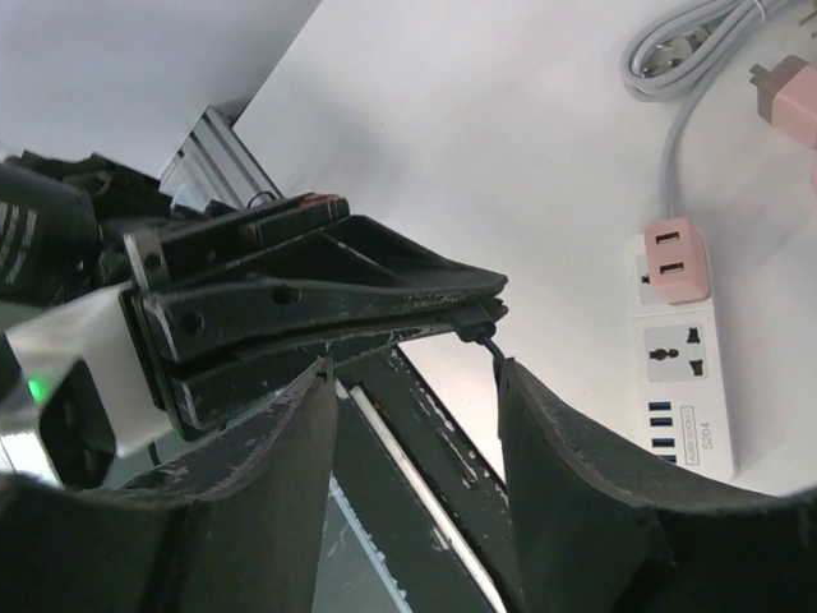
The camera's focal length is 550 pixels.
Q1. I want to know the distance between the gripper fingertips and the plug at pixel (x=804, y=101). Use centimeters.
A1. 30.9 centimeters

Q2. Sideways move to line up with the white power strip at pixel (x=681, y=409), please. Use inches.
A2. right by 6.1 inches

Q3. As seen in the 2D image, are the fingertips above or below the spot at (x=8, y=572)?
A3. above

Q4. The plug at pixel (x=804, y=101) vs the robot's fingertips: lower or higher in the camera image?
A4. higher

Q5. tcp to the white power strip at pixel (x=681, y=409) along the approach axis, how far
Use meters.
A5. 0.077 meters

